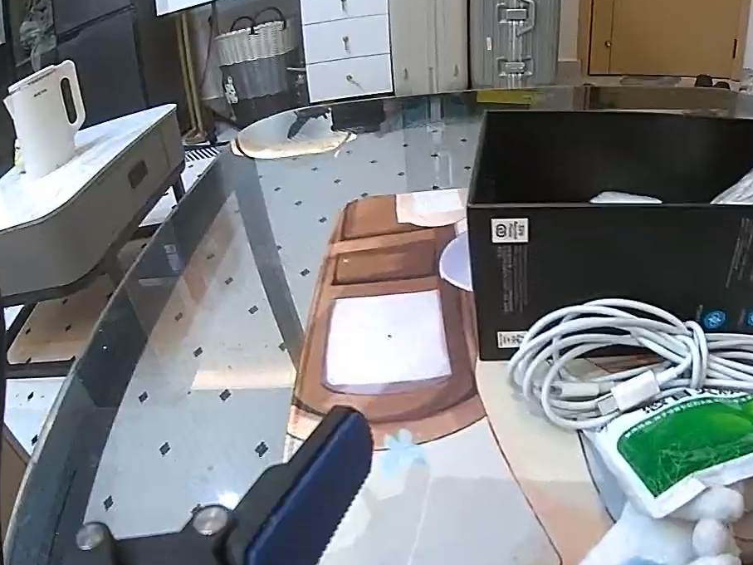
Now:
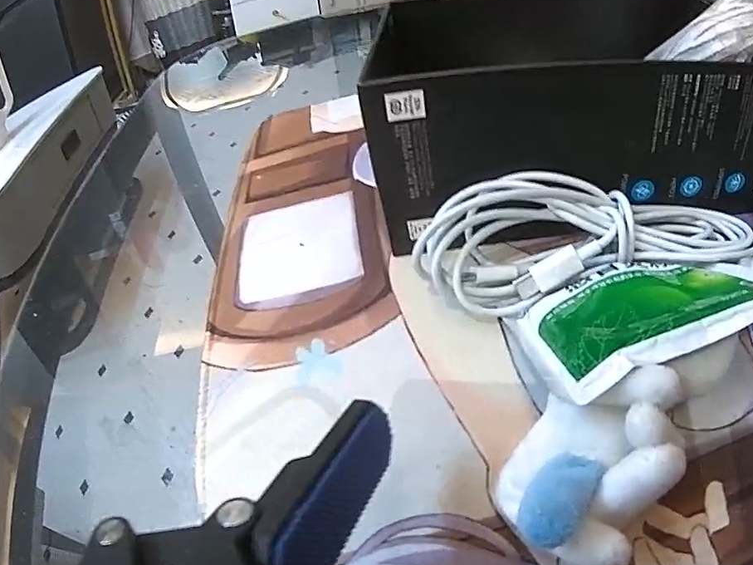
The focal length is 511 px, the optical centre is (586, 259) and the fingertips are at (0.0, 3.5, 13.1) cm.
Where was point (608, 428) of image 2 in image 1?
[675, 537]
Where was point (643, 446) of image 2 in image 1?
[707, 555]
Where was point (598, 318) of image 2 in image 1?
[673, 441]
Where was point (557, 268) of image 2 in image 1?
[637, 391]
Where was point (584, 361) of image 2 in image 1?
[662, 480]
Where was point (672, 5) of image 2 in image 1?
[746, 132]
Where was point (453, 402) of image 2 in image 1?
[532, 501]
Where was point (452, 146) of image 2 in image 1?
[547, 268]
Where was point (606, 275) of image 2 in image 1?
[680, 400]
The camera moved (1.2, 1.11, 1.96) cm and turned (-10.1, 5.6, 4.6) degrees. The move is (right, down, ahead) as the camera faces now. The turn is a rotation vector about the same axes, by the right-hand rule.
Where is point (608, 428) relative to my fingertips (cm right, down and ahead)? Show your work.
In image 1: (675, 537)
Lens distortion: too large to triangulate
Estimated depth ≈ 11.7 cm
Right of the camera = (x - centre x) · depth / focal length = (608 - 586) · 11.7 / 511 = 0.5 cm
Down from the camera = (y - centre y) · depth / focal length = (428 - 259) · 11.7 / 511 = 3.9 cm
Offset = (right, down, depth) - fingertips = (0.5, 3.9, 11.7) - (0.0, 3.5, 13.1) = (0.5, 0.4, -1.4) cm
Between the fingers? yes
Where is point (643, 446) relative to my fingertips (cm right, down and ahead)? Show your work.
In image 1: (707, 555)
Lens distortion: too large to triangulate
Estimated depth ≈ 11.1 cm
Right of the camera ≈ 1.3 cm
Down from the camera ≈ 4.3 cm
Offset = (right, down, depth) - fingertips = (1.3, 4.3, 11.1) - (0.0, 3.5, 13.1) = (1.3, 0.8, -2.0) cm
Between the fingers? yes
